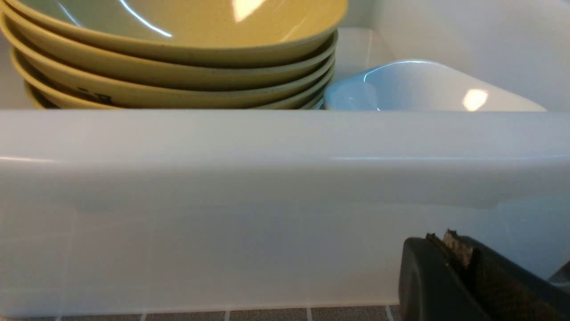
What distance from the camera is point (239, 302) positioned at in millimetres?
239

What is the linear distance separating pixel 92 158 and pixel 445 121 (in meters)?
0.115

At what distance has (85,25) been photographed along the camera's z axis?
285 mm

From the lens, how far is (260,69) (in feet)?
0.700

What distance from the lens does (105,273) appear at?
0.195 m

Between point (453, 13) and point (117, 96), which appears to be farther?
point (453, 13)

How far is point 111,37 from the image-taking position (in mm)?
190

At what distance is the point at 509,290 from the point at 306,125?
0.078m

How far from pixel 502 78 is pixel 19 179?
333mm

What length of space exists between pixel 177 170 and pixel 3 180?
0.052 meters

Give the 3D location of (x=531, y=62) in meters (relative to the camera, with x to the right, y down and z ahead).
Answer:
(0.176, -0.074, 0.291)

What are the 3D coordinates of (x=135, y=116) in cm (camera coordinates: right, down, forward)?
(-5.1, -1.6, 13.4)

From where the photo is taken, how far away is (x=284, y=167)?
0.123 m

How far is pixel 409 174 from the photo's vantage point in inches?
4.95

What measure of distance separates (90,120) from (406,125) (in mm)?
105

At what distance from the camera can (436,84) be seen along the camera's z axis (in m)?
0.294

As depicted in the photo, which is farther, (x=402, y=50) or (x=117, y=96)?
(x=402, y=50)

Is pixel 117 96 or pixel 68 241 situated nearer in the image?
pixel 68 241

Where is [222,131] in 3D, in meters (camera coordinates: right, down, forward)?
(-0.021, -0.011, 0.131)

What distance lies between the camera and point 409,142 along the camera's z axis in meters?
0.131

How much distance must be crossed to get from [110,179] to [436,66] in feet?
0.828

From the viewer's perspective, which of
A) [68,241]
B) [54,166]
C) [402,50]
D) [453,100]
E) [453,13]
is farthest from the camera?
[402,50]

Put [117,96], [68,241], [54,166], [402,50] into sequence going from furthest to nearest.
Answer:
1. [402,50]
2. [117,96]
3. [68,241]
4. [54,166]
